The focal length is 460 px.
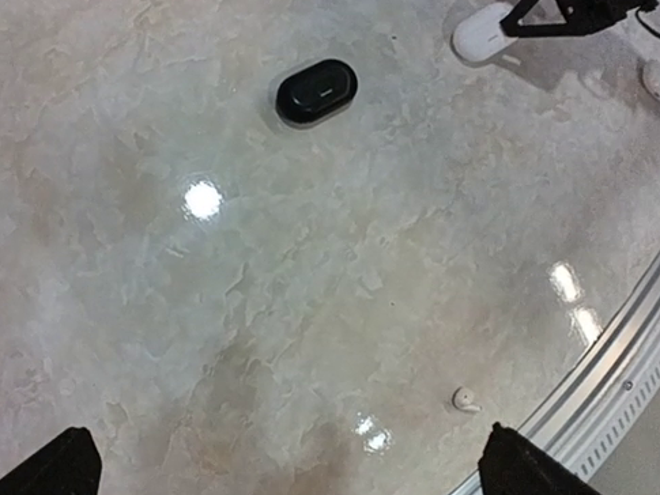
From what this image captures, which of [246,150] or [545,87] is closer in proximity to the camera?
[246,150]

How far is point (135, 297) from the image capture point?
313mm

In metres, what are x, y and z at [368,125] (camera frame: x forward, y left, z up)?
(0.364, -0.031, 0.097)

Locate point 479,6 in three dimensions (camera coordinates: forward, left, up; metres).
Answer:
(0.404, -0.154, 0.237)

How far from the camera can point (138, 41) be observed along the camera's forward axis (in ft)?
1.054

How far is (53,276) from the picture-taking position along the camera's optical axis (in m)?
0.298

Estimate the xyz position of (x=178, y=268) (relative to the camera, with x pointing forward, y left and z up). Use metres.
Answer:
(0.322, 0.108, -0.016)

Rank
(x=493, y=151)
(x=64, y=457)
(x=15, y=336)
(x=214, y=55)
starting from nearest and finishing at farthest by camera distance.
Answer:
(x=64, y=457), (x=15, y=336), (x=214, y=55), (x=493, y=151)

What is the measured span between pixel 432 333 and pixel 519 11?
279mm

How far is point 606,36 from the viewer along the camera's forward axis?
0.450 meters

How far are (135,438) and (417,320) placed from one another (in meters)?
0.237

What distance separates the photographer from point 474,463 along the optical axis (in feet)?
1.221

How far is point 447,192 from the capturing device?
37.8 cm

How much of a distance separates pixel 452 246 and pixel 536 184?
11.2 centimetres

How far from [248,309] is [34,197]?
18.4cm

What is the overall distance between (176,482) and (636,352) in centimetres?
47.1

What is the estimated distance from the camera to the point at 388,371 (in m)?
0.356

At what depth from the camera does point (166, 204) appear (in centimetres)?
32.2

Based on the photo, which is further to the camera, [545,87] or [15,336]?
[545,87]

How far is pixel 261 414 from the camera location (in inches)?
13.03

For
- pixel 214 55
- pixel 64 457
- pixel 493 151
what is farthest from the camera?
pixel 493 151

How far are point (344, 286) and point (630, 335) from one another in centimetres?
33.1

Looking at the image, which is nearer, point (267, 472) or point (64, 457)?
point (64, 457)
